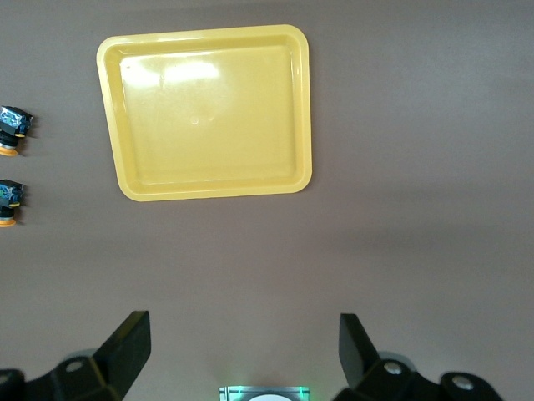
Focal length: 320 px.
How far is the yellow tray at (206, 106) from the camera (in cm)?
53.0
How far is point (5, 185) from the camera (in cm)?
55.7
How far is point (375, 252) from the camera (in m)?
0.614
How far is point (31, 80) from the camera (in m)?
0.541
